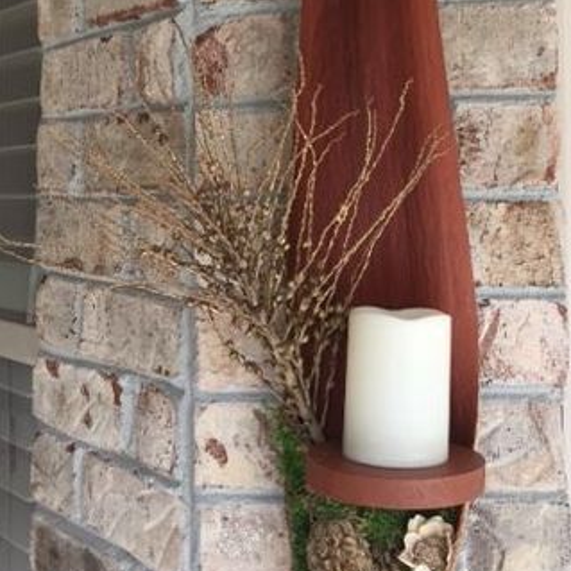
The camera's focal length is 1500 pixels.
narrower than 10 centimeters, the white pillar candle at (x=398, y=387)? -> Yes
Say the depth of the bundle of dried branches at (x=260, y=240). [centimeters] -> ~109.5 centimeters
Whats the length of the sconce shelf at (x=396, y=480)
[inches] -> ~4.8 inches
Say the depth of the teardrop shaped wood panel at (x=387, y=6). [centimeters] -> ~114.7 centimeters
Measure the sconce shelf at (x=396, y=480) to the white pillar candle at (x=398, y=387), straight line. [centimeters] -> ~6.3 centimeters
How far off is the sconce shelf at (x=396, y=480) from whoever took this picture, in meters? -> ~1.017 meters
